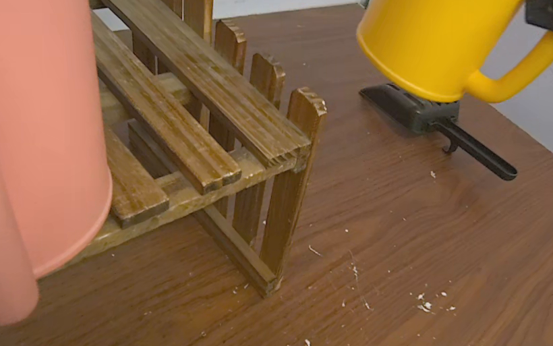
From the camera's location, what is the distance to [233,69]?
0.970 feet

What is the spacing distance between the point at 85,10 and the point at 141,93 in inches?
4.75

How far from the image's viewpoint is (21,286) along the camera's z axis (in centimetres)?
13.0

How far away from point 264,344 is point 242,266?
0.211ft

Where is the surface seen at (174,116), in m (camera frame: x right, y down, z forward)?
(-0.054, -0.027, 0.257)

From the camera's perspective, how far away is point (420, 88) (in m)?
0.33

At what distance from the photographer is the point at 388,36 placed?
32.9cm

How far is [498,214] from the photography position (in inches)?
20.25

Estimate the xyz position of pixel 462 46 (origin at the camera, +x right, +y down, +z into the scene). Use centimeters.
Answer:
(13.0, -8.1, 31.0)

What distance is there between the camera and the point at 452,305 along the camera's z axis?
0.41m

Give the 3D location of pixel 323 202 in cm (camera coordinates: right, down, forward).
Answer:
(5.1, 3.2, 47.2)

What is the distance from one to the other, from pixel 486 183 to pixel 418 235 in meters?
0.15

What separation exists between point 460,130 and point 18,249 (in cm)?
53.3

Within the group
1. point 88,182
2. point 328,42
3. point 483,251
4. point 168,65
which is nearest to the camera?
point 88,182

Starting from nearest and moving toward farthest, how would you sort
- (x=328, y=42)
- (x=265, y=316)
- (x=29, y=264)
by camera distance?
(x=29, y=264)
(x=265, y=316)
(x=328, y=42)

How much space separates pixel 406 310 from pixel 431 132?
289 millimetres

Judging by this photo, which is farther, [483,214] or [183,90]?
[483,214]

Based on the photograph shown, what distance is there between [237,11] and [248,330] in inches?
18.97

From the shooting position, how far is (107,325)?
34.4 centimetres

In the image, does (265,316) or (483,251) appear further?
(483,251)

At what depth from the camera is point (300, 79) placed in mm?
630

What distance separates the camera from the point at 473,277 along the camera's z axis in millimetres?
436

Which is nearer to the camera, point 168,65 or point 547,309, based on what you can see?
point 168,65
